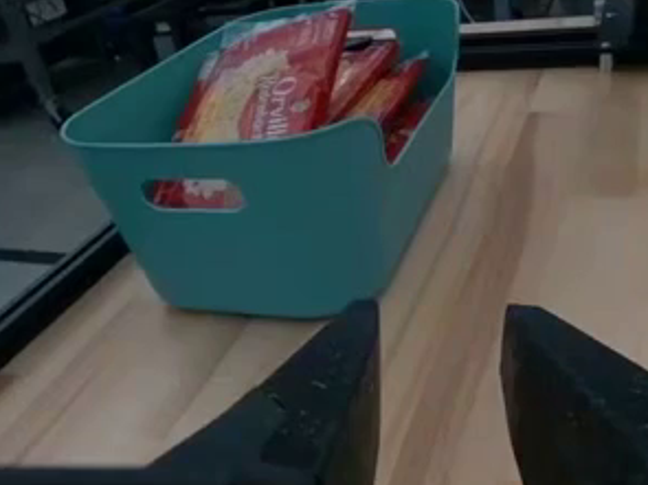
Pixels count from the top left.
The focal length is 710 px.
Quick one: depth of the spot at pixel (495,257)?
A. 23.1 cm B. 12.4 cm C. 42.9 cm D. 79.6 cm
C.
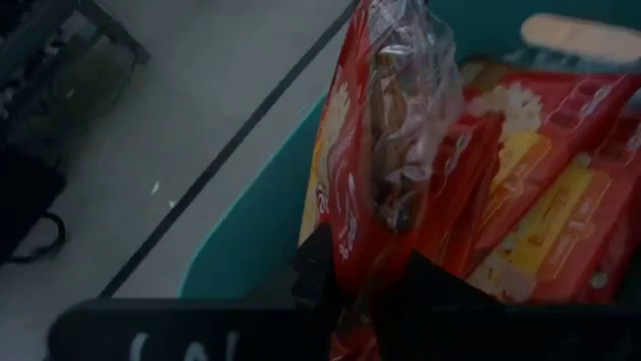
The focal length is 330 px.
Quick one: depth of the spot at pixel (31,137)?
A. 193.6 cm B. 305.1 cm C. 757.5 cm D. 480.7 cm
A.
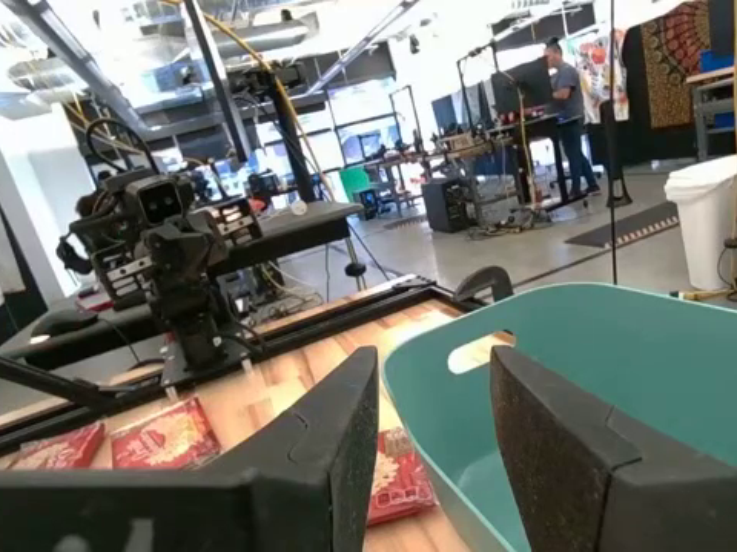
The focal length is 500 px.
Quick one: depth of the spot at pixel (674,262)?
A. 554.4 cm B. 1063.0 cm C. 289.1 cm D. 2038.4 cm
C.
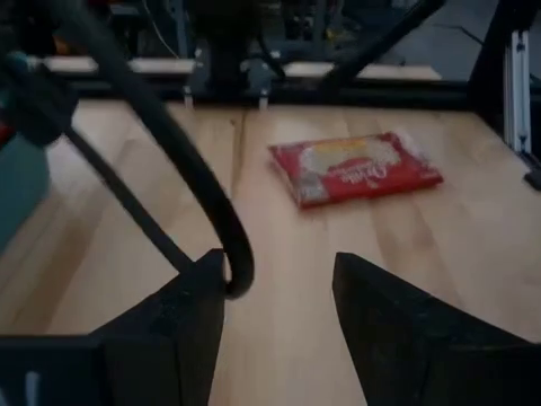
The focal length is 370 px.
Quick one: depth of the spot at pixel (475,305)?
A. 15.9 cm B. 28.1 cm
B.
